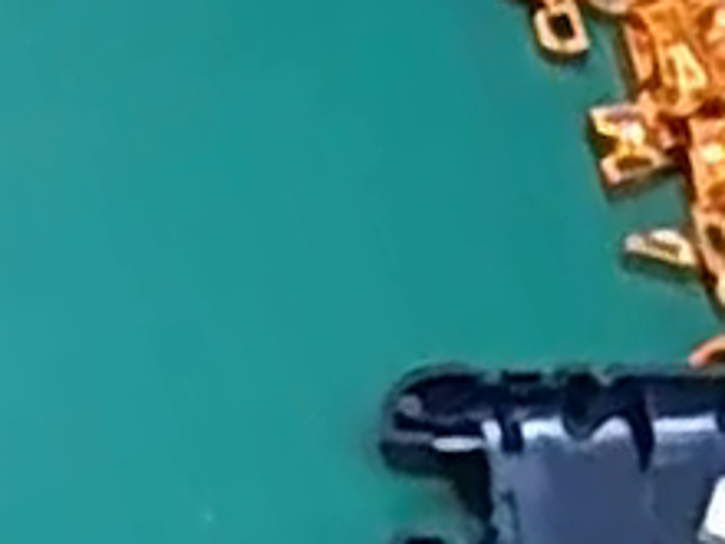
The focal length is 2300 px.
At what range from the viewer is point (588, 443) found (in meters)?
0.392

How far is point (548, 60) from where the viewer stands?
43.6cm

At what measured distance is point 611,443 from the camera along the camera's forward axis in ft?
1.286

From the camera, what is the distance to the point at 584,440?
0.392 meters

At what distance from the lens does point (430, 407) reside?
0.382 metres

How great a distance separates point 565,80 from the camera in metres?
0.433

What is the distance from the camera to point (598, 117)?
42.7 cm
